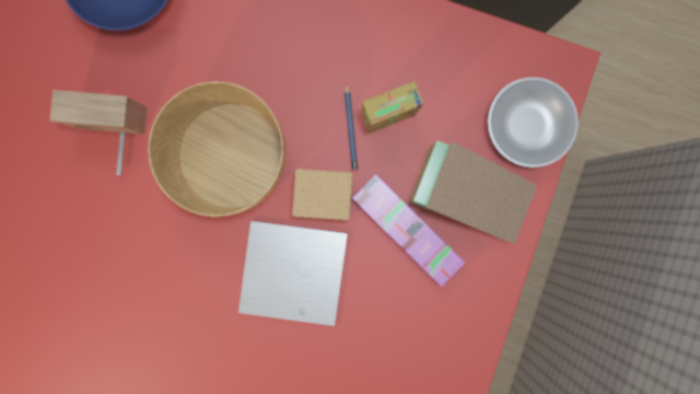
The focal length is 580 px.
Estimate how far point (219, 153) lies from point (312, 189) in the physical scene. 16.0 centimeters
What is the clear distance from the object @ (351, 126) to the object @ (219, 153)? 9.3 centimeters
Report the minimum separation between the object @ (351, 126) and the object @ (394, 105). 1.2 centimeters
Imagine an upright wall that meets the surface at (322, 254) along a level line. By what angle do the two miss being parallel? 90 deg
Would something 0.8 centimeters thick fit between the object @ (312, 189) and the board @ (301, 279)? yes
